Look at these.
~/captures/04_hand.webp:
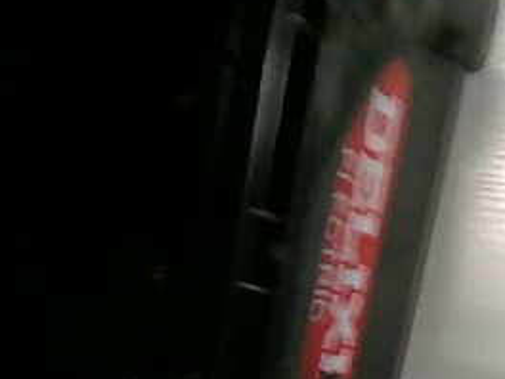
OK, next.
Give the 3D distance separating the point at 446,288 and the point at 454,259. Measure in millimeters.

Estimated: 11 millimeters.

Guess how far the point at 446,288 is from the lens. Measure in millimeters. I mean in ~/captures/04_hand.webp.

That's 281 millimeters.

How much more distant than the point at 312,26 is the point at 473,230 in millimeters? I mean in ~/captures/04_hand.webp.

Roughly 150 millimeters.

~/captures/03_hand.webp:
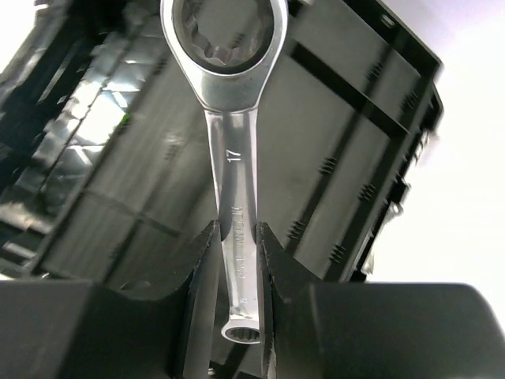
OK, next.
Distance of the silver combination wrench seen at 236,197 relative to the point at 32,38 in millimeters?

316 millimeters or so.

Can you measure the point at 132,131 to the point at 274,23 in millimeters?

They're about 242 millimeters apart.

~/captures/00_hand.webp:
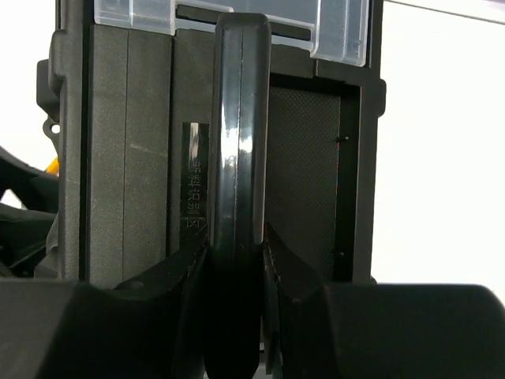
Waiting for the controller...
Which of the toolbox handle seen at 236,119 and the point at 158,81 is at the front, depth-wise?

I'd say the toolbox handle seen at 236,119.

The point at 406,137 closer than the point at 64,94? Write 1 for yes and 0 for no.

0

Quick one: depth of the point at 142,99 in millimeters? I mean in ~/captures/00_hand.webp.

About 143 millimeters.

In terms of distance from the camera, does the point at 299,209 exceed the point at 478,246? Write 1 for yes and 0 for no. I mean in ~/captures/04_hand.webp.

0

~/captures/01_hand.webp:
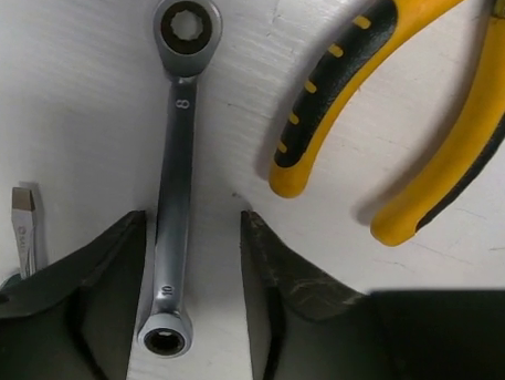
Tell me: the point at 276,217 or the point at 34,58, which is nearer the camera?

The nearer one is the point at 34,58.

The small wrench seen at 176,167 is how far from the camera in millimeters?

The depth is 133 millimeters.

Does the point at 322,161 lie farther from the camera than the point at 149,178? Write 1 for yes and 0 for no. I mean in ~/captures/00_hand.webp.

1

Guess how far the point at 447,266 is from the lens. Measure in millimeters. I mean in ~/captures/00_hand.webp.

Close to 367 millimeters.

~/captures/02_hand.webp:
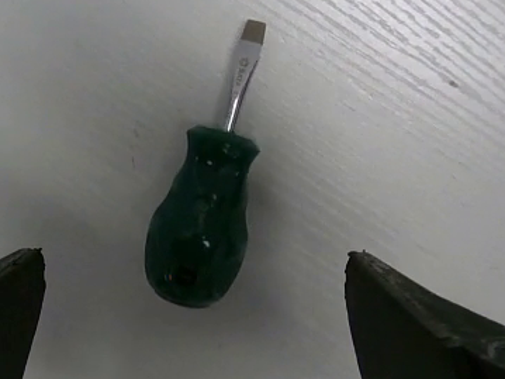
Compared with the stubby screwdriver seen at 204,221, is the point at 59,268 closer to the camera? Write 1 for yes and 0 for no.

0

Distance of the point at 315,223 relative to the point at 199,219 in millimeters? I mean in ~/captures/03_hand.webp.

roughly 115 millimeters

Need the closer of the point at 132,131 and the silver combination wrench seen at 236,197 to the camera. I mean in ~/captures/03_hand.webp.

The silver combination wrench seen at 236,197, by the look of it.

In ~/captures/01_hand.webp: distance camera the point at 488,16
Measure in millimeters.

The camera is 122 millimeters from the point at 488,16.

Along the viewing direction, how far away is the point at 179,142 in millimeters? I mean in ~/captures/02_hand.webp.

Maybe 199 millimeters.

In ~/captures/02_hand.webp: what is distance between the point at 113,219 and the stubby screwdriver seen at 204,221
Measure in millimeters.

Somewhere around 48 millimeters.

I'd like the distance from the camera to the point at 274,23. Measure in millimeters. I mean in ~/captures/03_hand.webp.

92 millimeters.

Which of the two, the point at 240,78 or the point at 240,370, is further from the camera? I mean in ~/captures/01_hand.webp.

The more distant is the point at 240,370.

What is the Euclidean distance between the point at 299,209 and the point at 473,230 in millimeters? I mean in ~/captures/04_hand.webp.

About 168 millimeters apart.

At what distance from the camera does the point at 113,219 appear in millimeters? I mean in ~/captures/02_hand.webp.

It's about 206 millimeters away.

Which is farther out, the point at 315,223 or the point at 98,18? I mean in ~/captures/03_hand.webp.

The point at 98,18 is further.

